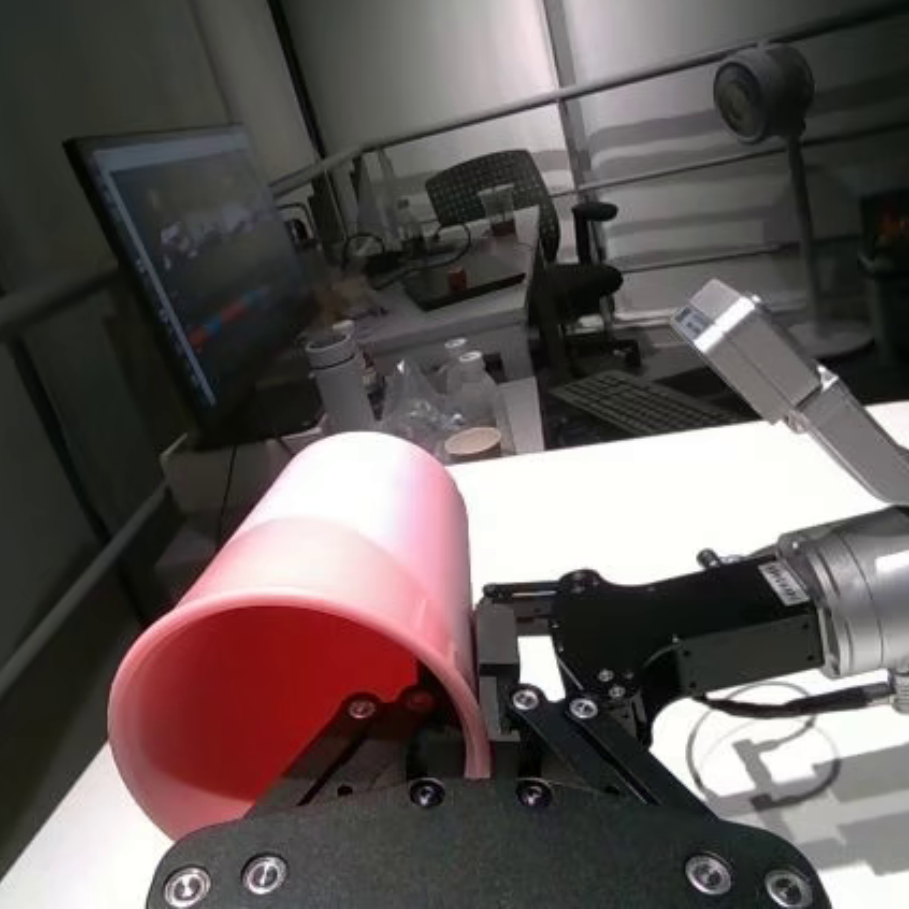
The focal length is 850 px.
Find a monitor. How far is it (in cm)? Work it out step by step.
Pixel: (181, 200)
Edges: (151, 134), (265, 368)
Apparent span = √((265 − 151)² + (368 − 134)²) = 260 px
Physical span ≈ 36.3 cm
Depth = focal length × physical span ÷ apparent span = 850 × 36.3 ÷ 260 = 118.7 cm
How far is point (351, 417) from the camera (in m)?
1.223
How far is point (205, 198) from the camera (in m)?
1.251
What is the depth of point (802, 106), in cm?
259.9
